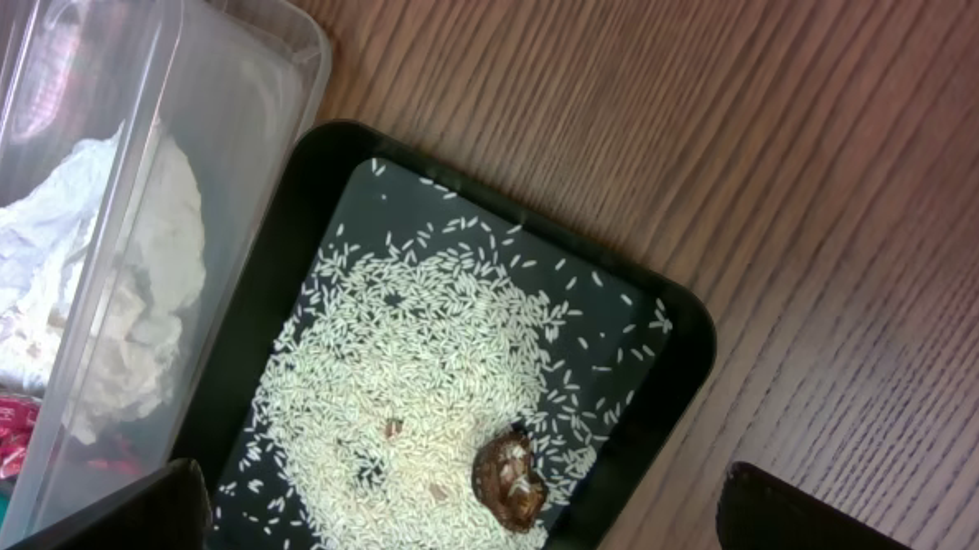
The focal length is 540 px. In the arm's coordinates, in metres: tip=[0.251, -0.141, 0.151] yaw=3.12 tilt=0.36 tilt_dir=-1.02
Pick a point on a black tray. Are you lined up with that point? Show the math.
Black tray: at (335, 150)
Going straight down, the gripper lands at: (530, 327)
Offset right in the image: about -0.087 m
Offset up in the image: about 0.079 m
Image right, in the arm's axes = (cos(yaw), sin(yaw)) = (cos(3.12), sin(3.12)) = (-1.000, 0.022)
Image up, in the arm's axes = (-sin(yaw), cos(yaw)) = (-0.022, -1.000)
Move = offset right * image right + offset up * image up = -0.087 * (-1.000, 0.022) + 0.079 * (-0.022, -1.000) = (0.085, -0.081) m
New position = tip + move = (0.251, -0.141) + (0.085, -0.081) = (0.336, -0.222) m
Distance to move = sqrt(0.085^2 + (-0.081)^2) = 0.117 m
Lined up (within 0.02 m)? 0.117 >= 0.02, so no
